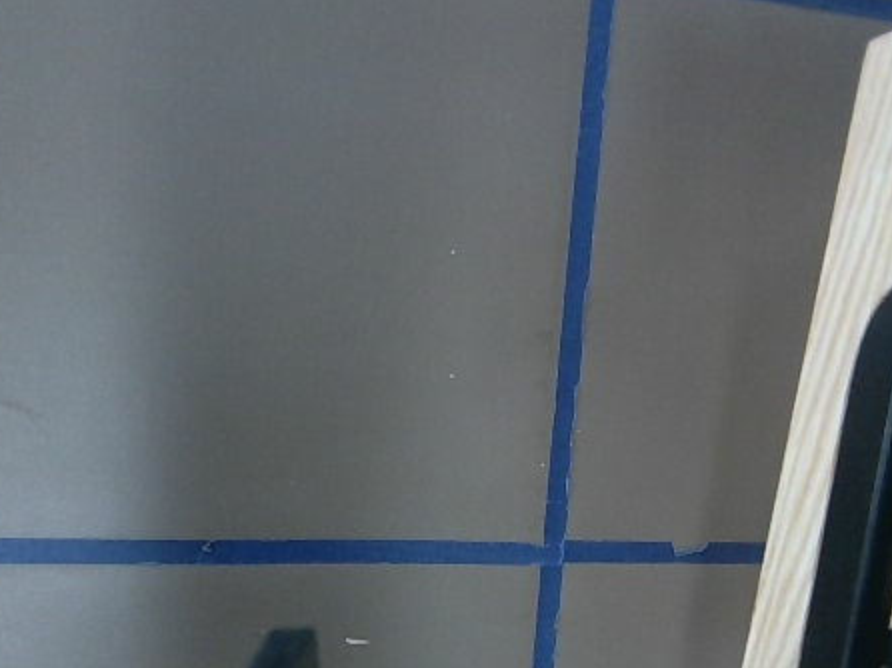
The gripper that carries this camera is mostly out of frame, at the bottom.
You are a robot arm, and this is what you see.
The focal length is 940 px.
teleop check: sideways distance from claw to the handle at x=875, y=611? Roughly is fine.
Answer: 40 mm right.
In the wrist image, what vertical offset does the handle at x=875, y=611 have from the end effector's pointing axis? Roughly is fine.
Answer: 16 mm up.
